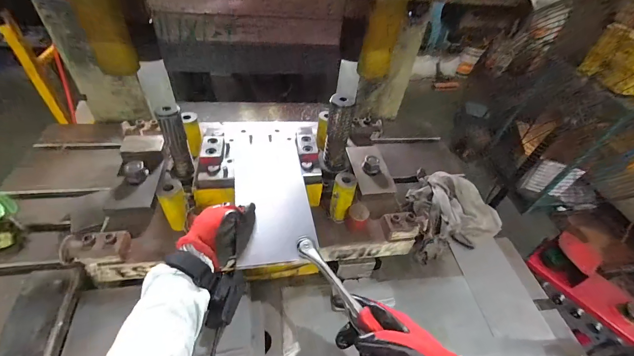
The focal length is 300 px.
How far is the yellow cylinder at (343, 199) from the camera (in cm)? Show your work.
Endpoints: (348, 172), (336, 222)
Physical size ≈ 9.8 cm
Size in pixels = sqrt((348 - 336)^2 + (222 - 172)^2) = 51 px
Distance = focal length * physical size / size in pixels = 300 * 9.8 / 51 = 57.6 cm
